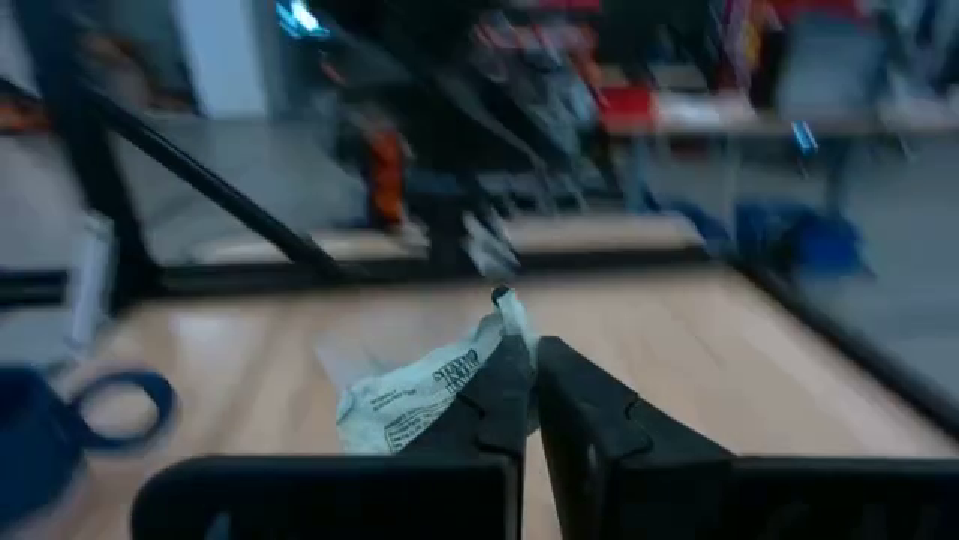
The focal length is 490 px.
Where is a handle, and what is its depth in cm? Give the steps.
Position in the image: (147, 380)
Endpoints: (121, 372), (121, 449)
Span in pixels = 449 - 372 = 77 px
True span: about 5.3 cm
Depth = focal length * true span / span in pixels = 490 * 5.3 / 77 = 33.7 cm
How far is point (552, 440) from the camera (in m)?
0.088
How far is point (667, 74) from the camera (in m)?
3.399
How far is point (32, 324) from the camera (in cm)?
50.8
